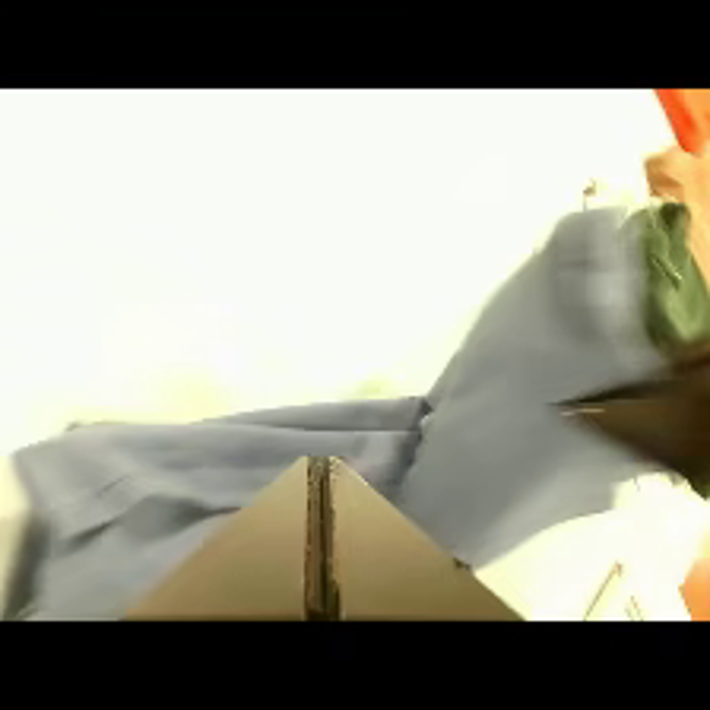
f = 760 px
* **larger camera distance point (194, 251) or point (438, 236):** point (438, 236)
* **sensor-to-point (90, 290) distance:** 450 mm
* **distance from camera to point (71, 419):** 429 mm
